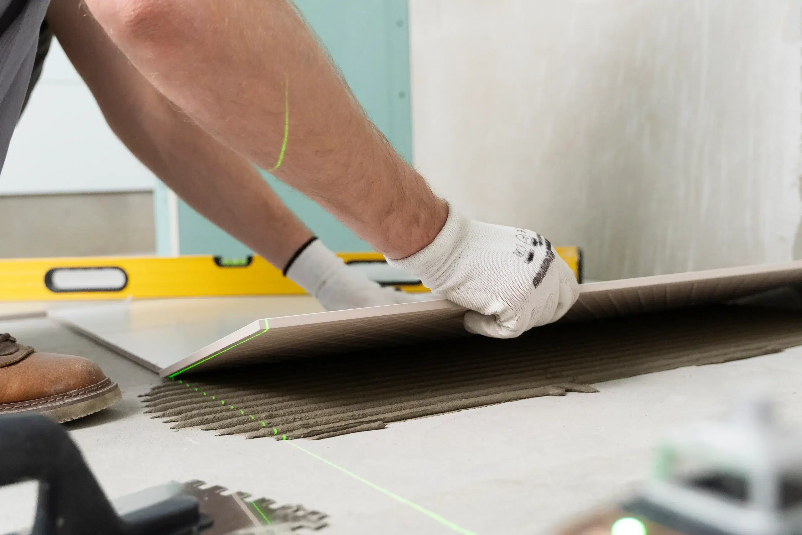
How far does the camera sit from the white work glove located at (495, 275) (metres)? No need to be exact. 0.85 metres
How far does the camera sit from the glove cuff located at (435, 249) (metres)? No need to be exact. 0.85 metres
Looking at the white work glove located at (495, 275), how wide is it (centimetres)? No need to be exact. 10 centimetres
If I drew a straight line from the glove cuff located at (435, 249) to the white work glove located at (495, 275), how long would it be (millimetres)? 57 millimetres
